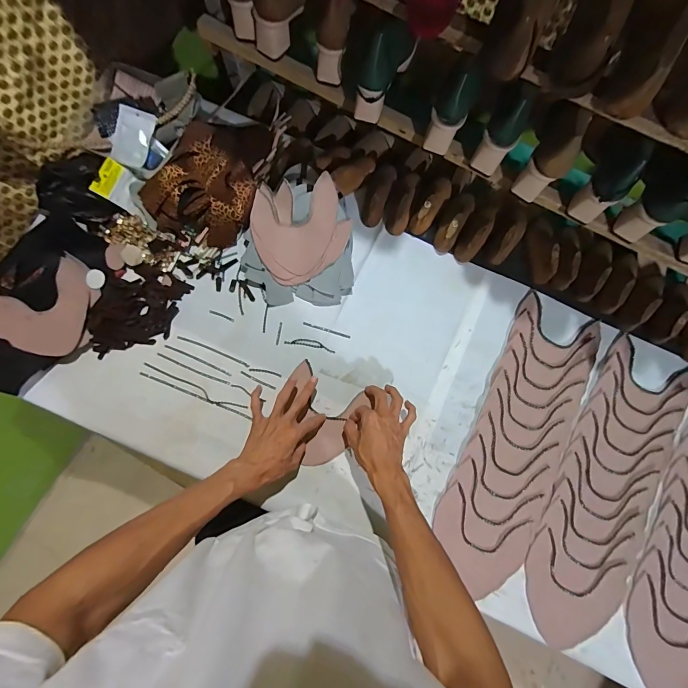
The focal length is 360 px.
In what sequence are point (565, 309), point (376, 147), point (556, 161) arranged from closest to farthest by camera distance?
point (556, 161) → point (565, 309) → point (376, 147)

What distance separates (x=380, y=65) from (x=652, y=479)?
84.2cm

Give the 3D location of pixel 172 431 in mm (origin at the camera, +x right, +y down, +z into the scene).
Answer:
(-307, 158, 643)

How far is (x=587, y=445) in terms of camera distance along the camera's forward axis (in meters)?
0.657

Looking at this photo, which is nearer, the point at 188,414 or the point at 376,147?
the point at 188,414

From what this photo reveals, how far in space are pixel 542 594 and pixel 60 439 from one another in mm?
1521

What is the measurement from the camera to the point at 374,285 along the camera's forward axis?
0.706m

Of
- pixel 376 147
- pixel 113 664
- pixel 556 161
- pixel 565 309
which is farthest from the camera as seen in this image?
pixel 376 147

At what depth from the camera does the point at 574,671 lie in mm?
1252

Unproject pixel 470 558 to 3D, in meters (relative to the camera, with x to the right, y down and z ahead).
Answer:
(0.217, 0.367, 0.613)

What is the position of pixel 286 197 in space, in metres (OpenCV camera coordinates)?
(-0.105, -0.269, 0.658)

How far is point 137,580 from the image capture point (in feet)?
1.181

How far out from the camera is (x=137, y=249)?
68.6 cm

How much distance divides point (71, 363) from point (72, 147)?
452 mm

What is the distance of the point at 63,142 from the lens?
28.30 inches

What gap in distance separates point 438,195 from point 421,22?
0.299 meters

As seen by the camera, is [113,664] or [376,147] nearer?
[113,664]

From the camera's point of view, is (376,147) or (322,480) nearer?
(322,480)

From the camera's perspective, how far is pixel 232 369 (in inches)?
26.26

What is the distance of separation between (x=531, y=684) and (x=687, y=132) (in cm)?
166.7

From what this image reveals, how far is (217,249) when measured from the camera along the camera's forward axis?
2.304 ft

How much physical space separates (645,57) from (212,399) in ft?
2.475

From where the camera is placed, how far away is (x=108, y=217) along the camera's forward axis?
0.666m
